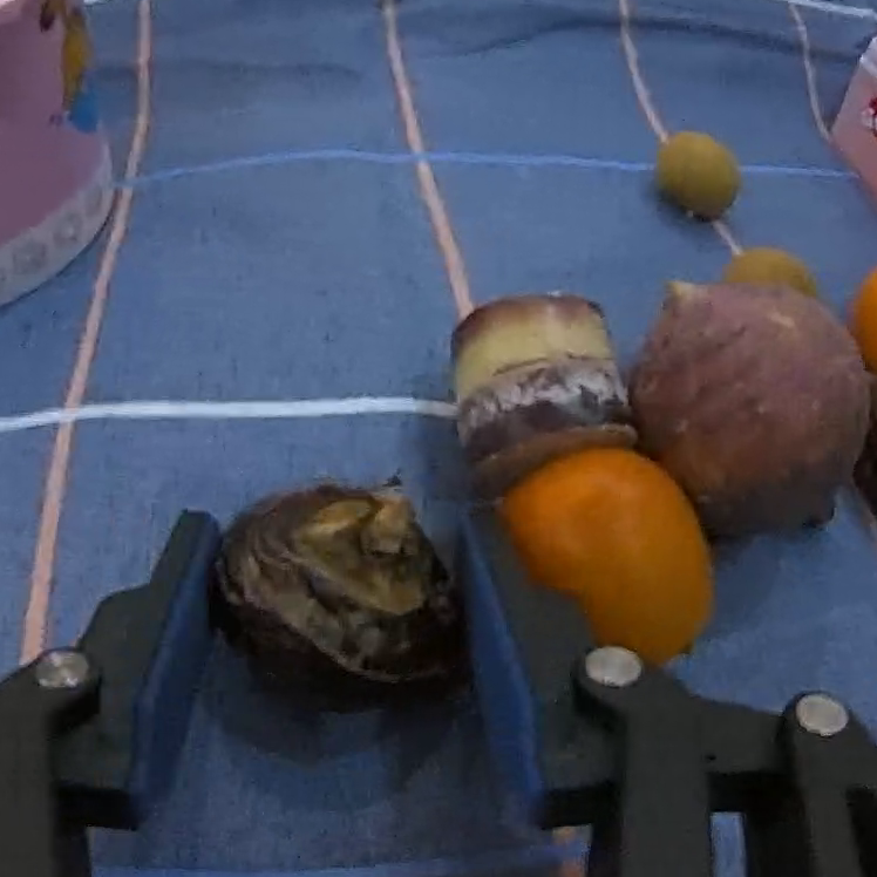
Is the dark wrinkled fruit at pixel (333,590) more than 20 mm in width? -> yes
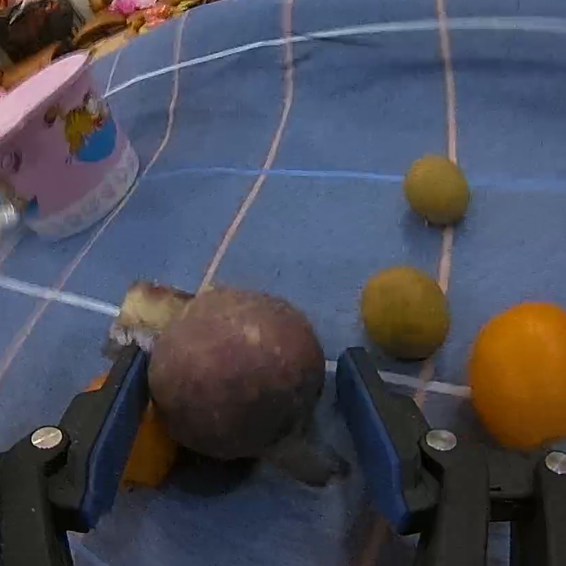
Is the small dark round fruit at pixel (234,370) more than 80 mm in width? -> no
